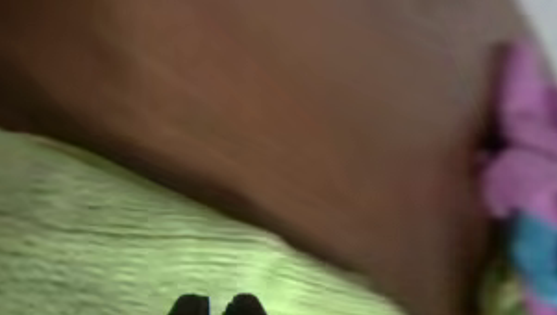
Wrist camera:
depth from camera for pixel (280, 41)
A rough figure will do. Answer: 27 centimeters.
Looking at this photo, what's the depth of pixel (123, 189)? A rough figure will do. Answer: 17 centimeters.
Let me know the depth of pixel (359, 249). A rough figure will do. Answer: 35 centimeters.
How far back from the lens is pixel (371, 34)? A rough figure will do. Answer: 34 centimeters.
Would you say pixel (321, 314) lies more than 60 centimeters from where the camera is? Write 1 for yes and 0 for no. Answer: 0
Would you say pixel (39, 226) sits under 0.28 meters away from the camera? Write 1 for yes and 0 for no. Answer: 1
